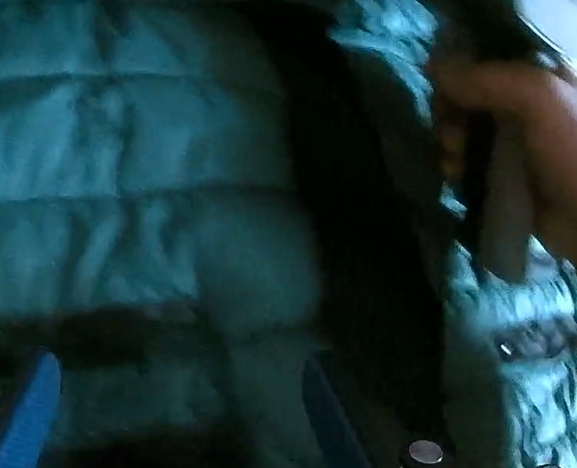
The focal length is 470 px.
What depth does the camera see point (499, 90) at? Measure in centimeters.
17.5 cm
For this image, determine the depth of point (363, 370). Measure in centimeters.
16.9 cm
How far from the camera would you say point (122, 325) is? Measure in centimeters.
13.3 cm
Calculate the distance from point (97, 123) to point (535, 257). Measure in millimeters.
254 mm
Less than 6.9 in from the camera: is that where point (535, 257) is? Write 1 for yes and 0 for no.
0
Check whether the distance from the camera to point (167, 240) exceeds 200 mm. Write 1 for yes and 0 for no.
0
